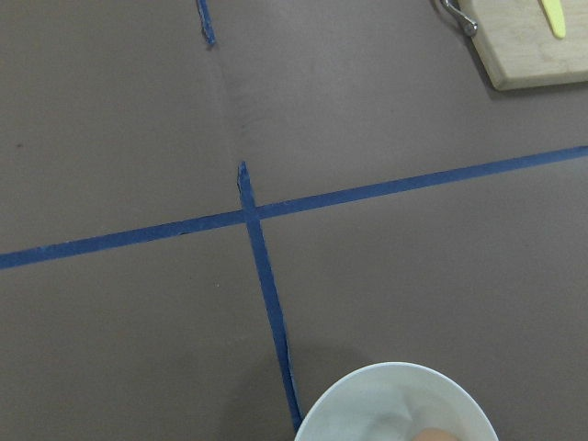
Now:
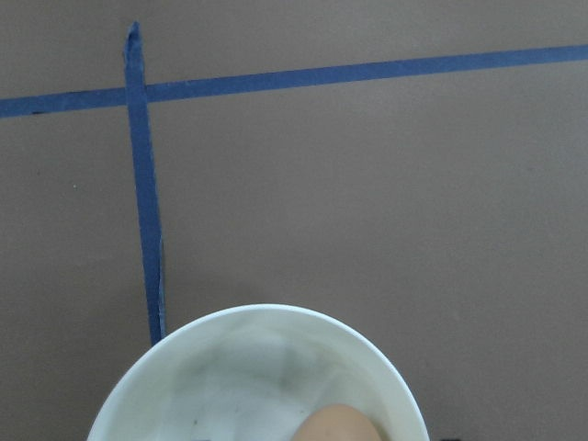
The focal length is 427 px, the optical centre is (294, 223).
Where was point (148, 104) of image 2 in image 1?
[260, 220]
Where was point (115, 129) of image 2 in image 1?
[240, 241]
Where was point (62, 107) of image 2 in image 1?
[201, 228]
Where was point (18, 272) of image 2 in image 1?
[186, 353]
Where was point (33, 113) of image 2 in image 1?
[180, 234]
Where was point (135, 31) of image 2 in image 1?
[244, 168]
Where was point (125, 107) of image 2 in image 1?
[244, 224]
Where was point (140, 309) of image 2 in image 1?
[275, 372]
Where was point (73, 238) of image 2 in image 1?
[222, 324]
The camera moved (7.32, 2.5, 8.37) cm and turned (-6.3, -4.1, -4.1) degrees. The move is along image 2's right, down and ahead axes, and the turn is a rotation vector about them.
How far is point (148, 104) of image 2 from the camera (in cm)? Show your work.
Match in image 1: (260, 220)
Lens distortion: small
With the camera's turn undone = (260, 220) rotated by (6.3, 4.1, 4.1) degrees = (292, 172)
Parallax in x = 292 - 148 = 144 px
Pixels from centre = 292 - 294 = -2 px
Depth = (focal length * move right - pixels from centre * move ahead) / parallax = (427 * 7.32 - (-2) * 8.37) / 144 = (3125.64 - (-16.74)) / 144 = 3142.38 / 144 = 21.8 cm
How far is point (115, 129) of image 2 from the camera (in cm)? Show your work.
Match in image 1: (240, 241)
Lens distortion: small
With the camera's turn undone = (240, 241) rotated by (6.3, 4.1, 4.1) degrees = (271, 191)
Parallax in x = 271 - 115 = 156 px
Pixels from centre = 271 - 294 = -23 px
Depth = (focal length * move right - pixels from centre * move ahead) / parallax = (427 * 7.32 - (-23) * 8.37) / 156 = (3125.64 - (-192.51)) / 156 = 3318.15 / 156 = 21.3 cm
